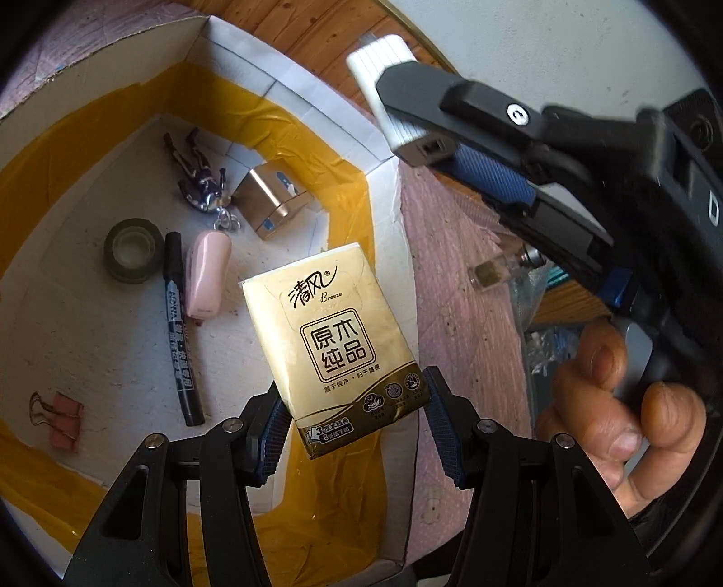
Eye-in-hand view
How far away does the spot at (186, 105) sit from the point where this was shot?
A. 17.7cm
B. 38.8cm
A
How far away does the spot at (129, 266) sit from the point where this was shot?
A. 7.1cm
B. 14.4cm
B
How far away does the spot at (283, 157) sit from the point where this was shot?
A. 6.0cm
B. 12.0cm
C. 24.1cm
C
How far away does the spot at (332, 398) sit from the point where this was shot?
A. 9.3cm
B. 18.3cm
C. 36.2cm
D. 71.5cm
A
